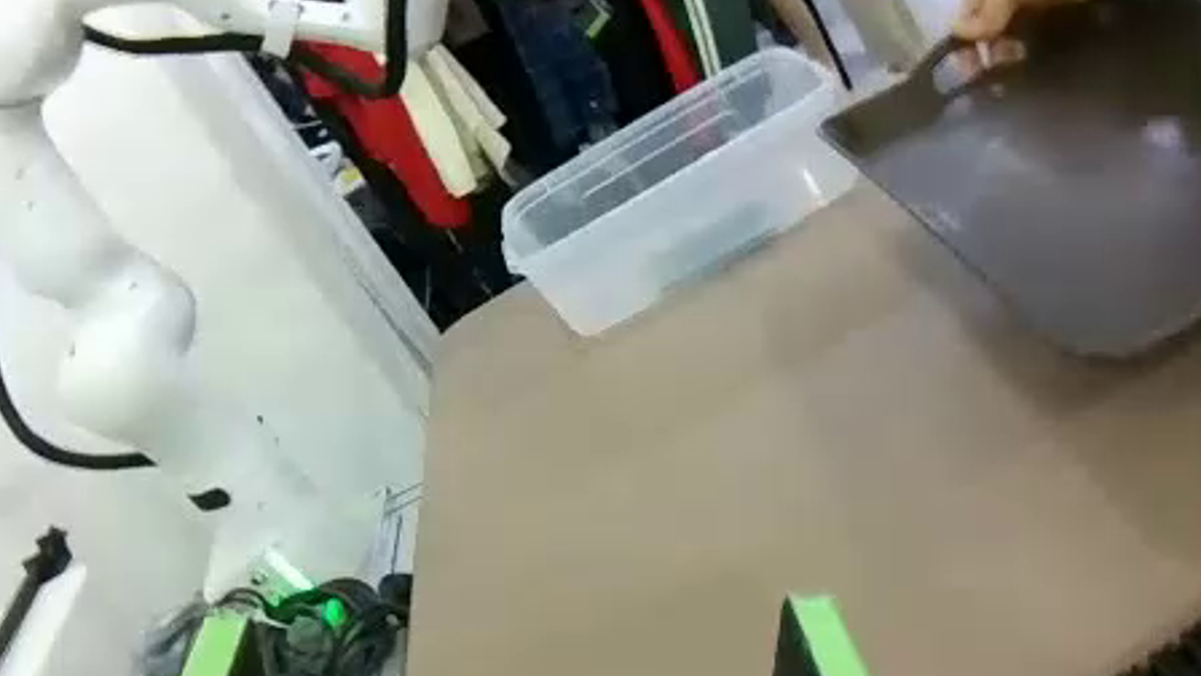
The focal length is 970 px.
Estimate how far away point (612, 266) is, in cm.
81.5
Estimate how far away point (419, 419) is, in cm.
223.4
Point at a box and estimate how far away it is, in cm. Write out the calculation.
Location: (727, 167)
Opposite edges: (529, 280), (834, 106)
Apparent span = sqrt((834 - 529)^2 + (280 - 106)^2) = 351 px
Real span: about 29.8 cm
Distance = focal length * real span / apparent span = 970 * 29.8 / 351 = 82.4 cm
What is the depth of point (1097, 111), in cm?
54.3
